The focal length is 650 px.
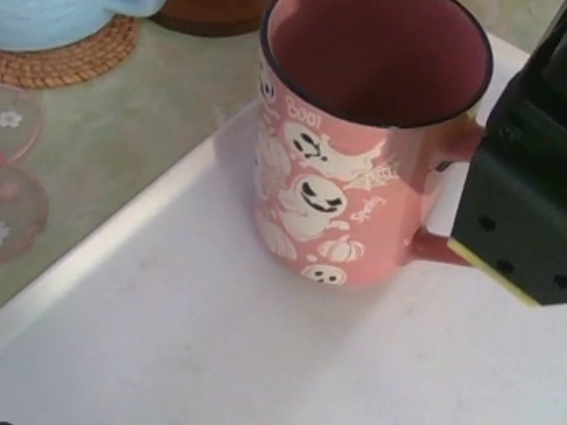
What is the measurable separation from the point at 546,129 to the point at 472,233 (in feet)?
0.141

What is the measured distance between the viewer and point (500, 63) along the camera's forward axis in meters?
0.403

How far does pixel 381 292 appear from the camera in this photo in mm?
310

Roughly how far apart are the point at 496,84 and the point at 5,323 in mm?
302

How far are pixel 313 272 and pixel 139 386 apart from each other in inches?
3.56

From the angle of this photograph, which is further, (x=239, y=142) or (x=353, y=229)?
(x=239, y=142)

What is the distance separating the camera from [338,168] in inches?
9.21

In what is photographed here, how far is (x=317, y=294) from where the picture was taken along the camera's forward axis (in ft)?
1.007

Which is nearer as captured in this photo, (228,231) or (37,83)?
(228,231)

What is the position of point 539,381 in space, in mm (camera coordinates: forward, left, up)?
(288, -117, -77)

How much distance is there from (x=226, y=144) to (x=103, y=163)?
2.58 inches

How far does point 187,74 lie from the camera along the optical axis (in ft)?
1.277

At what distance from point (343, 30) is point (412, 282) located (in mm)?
124

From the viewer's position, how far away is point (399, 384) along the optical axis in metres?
0.284

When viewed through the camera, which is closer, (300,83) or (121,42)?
(300,83)

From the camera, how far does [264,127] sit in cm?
25.1

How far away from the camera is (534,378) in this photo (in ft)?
0.947

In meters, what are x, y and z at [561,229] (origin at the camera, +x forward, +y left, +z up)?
(0.169, -0.075, -0.005)

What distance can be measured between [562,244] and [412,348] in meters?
0.134

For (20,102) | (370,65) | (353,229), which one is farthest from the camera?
(20,102)

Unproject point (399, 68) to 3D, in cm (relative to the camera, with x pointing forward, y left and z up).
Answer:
(28.4, -5.2, 6.4)

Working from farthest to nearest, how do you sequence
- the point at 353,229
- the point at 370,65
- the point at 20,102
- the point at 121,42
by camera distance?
1. the point at 121,42
2. the point at 20,102
3. the point at 370,65
4. the point at 353,229

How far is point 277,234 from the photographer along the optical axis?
292 mm
